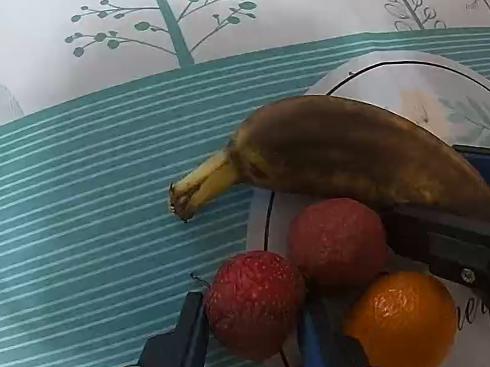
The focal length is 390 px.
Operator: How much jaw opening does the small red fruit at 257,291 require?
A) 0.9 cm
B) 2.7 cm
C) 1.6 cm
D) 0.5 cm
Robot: B)
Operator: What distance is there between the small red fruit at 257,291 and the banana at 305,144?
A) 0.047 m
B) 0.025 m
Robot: A)
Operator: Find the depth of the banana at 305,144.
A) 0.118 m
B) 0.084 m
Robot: A)
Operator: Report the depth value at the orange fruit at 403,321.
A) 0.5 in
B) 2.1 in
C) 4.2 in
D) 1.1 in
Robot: C)
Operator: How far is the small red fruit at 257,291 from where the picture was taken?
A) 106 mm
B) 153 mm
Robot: A)
